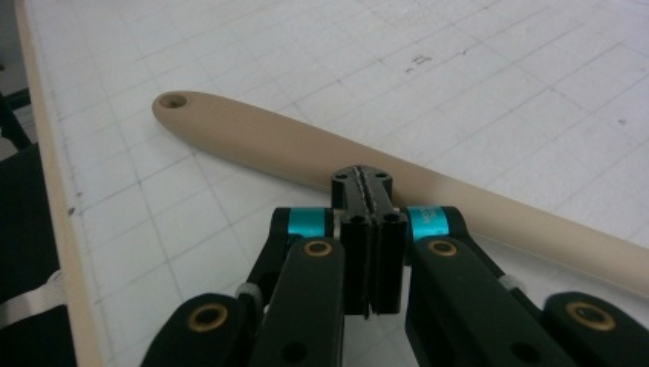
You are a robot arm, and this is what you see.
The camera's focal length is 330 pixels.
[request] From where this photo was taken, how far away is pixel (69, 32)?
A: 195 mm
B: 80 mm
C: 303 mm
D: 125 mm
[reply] A: 195 mm
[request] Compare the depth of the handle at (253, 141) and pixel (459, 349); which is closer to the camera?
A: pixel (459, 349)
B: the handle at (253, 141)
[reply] A: pixel (459, 349)
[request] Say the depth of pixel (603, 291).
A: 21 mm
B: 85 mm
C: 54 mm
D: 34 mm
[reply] B: 85 mm
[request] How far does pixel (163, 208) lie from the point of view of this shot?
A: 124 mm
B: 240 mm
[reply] A: 124 mm
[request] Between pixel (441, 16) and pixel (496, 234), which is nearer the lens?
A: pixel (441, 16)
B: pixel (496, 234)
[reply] B: pixel (496, 234)
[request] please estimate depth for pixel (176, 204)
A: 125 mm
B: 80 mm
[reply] A: 125 mm
